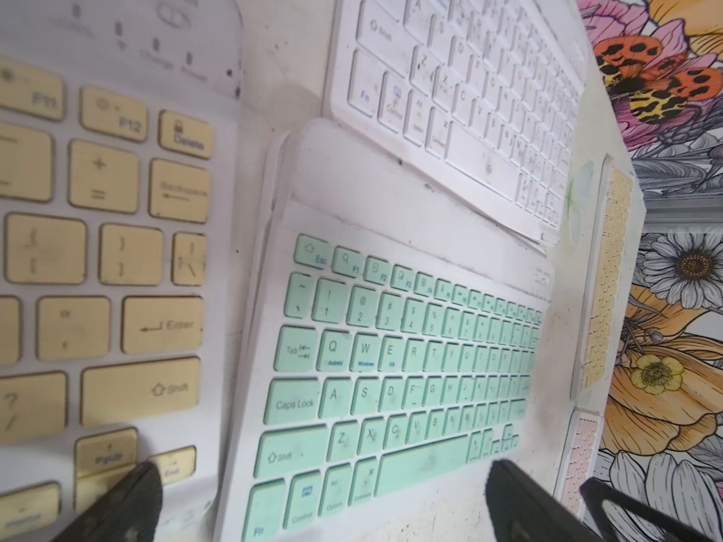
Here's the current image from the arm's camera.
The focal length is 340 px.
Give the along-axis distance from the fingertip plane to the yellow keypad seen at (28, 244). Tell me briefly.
Looks like 7 millimetres.

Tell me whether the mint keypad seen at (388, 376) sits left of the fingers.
No

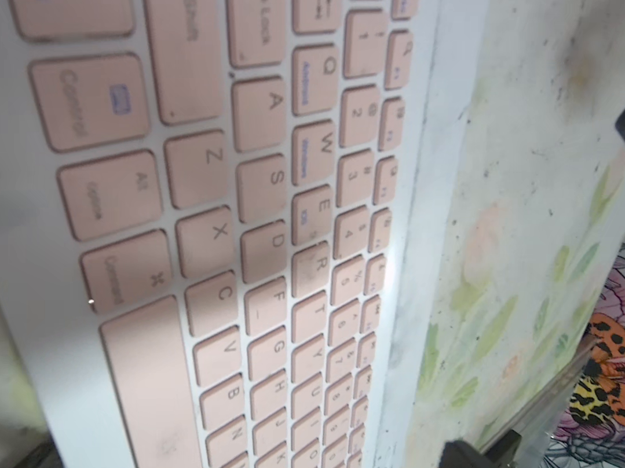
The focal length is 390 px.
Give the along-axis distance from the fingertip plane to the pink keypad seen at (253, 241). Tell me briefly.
Looks like 35 millimetres.

